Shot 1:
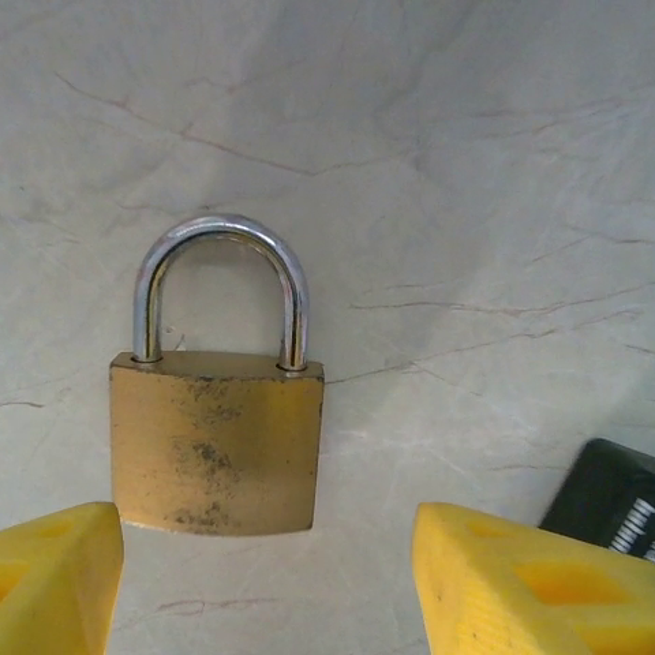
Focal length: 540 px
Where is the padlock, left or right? left
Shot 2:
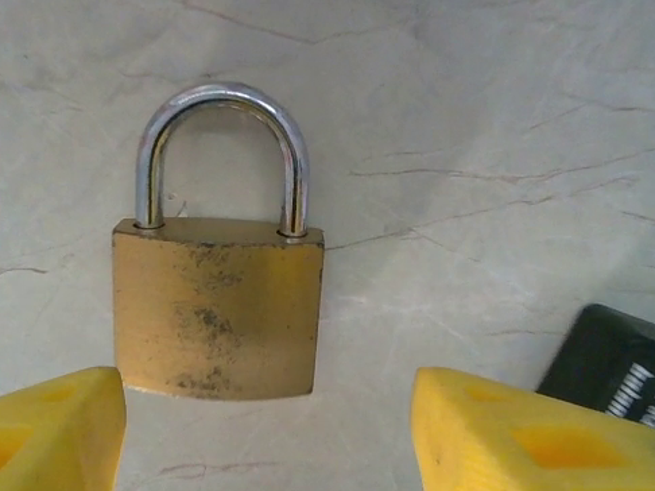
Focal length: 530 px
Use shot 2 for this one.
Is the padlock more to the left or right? left
